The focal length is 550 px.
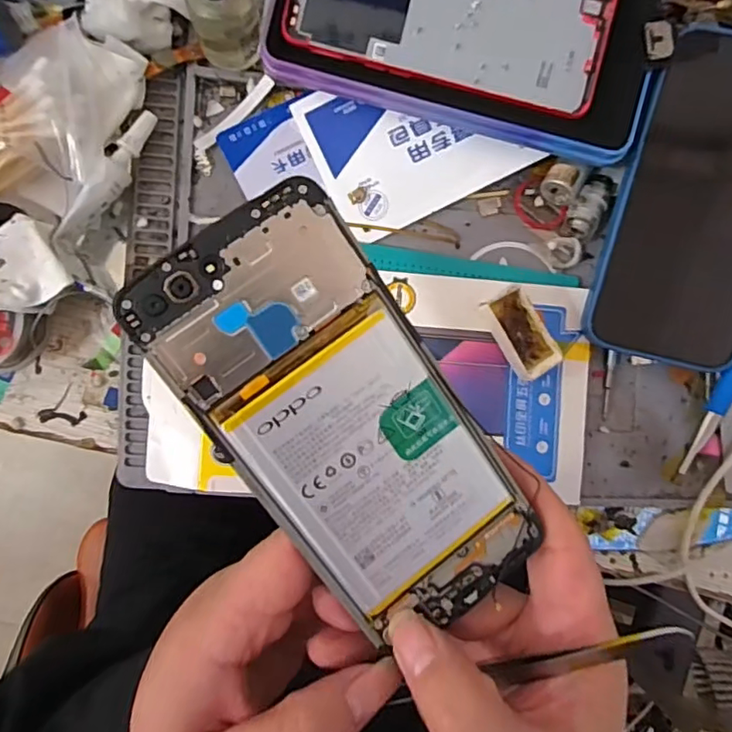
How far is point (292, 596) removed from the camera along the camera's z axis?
183 mm

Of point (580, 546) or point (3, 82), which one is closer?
point (580, 546)

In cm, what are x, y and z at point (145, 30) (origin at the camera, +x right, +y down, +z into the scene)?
(-10.7, -16.2, 26.7)

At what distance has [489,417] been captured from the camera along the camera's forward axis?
11.83 inches

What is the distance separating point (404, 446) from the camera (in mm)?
181

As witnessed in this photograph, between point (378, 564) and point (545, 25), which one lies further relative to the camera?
point (545, 25)

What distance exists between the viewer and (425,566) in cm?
18.8

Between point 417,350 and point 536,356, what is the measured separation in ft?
0.45

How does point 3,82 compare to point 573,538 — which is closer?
point 573,538

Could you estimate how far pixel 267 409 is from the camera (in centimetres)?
16.9

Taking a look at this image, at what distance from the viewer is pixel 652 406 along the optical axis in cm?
31.7

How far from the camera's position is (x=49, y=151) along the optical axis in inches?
9.79

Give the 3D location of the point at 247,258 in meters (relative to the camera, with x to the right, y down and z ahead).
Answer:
(-0.035, -0.032, 0.163)

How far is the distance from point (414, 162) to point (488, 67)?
5.7cm

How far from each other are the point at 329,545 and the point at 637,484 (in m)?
0.22

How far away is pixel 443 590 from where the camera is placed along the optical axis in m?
0.19

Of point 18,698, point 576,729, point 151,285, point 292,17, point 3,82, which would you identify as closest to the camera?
point 151,285

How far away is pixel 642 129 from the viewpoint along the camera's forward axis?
0.920ft

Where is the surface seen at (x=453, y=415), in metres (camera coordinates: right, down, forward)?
(0.029, 0.017, 0.185)

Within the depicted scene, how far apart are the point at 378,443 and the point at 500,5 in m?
0.23

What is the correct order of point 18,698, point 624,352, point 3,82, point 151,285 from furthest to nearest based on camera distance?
point 624,352, point 3,82, point 18,698, point 151,285

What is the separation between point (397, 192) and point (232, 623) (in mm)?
219
